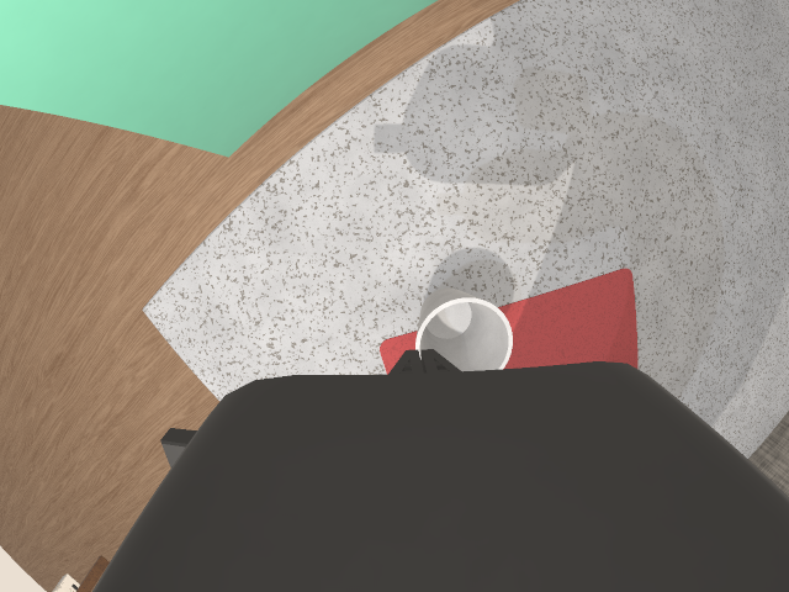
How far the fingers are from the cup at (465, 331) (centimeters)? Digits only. 19.8
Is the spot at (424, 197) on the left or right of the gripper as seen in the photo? right
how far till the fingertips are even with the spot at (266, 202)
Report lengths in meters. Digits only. 0.190
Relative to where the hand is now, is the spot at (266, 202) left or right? left
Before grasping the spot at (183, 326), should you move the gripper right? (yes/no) No.
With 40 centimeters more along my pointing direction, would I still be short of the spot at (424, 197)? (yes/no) No.
